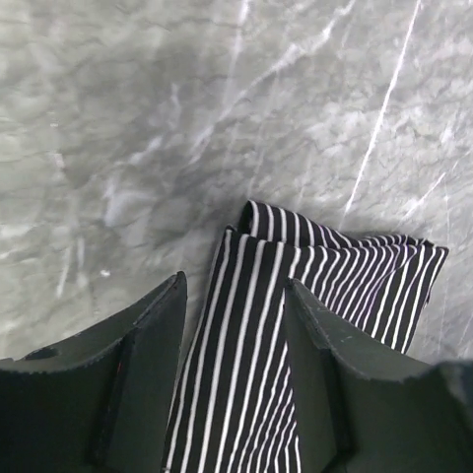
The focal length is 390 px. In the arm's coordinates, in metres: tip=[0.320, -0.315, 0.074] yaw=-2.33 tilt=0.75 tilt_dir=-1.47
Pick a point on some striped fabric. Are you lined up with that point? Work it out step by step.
Striped fabric: pixel (249, 369)
Where the gripper would land if lowered vertically: (178, 239)
Offset right in the picture ≈ 0.038 m
Offset up in the picture ≈ -0.088 m
Picture right, in the arm's axes = (cos(yaw), sin(yaw)) = (cos(-2.33), sin(-2.33)) = (-0.688, -0.725)
Picture up, in the arm's axes = (-sin(yaw), cos(yaw)) = (0.725, -0.688)
Move = offset right × picture right + offset up × picture up = 0.038 × (-0.688, -0.725) + (-0.088) × (0.725, -0.688) = (-0.090, 0.033) m
New position = tip + move = (0.320, -0.315) + (-0.090, 0.033) = (0.230, -0.282) m
Distance to move = √((-0.090)² + 0.033²) = 0.096 m
Lined up (within 0.02 m)? 0.096 ≥ 0.02, so no
